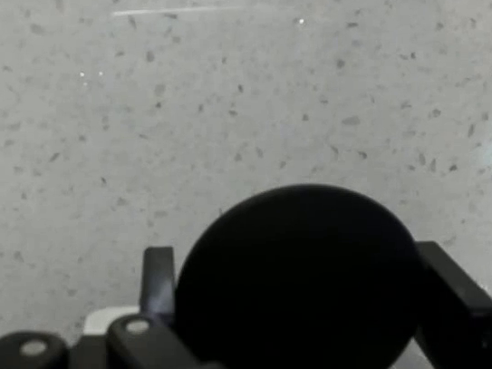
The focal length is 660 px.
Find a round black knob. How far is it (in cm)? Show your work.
Pixel: (300, 337)
Endpoints: (211, 224), (397, 358)
Size in pixels = sqrt((397 - 211)^2 + (358 - 224)^2) = 229 px
Physical size: about 5.4 cm
Depth = focal length * physical size / size in pixels = 660 * 5.4 / 229 = 15.6 cm
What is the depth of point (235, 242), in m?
0.146
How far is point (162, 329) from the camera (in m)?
0.121
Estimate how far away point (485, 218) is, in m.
0.221
